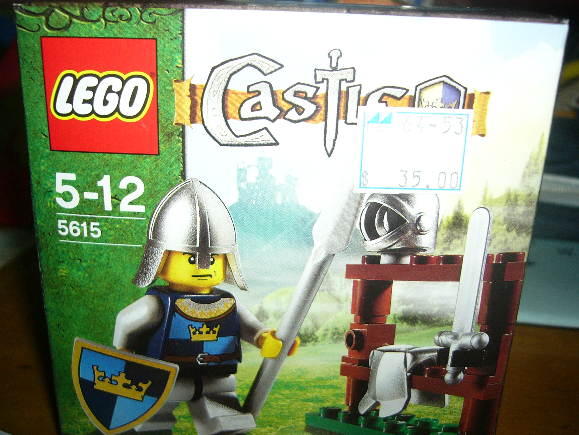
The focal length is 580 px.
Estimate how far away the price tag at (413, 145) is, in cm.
13.4
